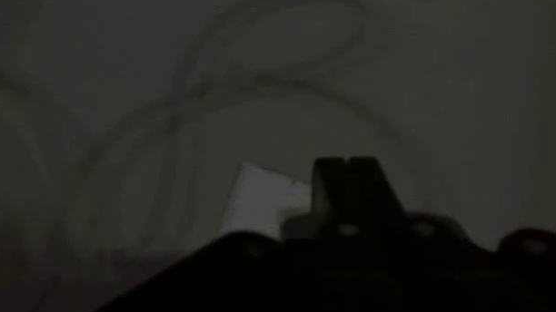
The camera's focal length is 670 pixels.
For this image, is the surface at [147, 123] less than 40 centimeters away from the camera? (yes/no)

Yes.

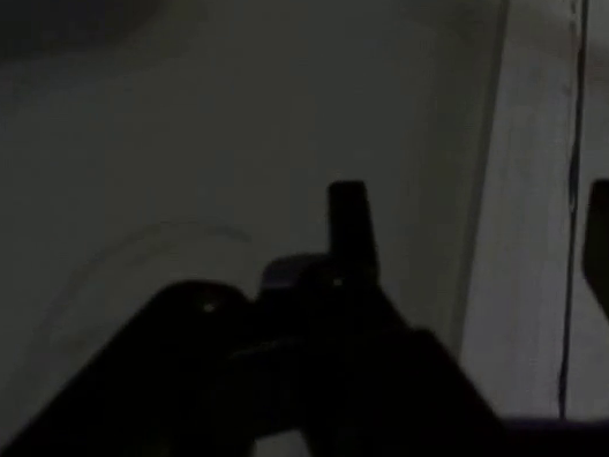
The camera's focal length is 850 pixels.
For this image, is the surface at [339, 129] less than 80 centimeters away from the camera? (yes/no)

Yes.

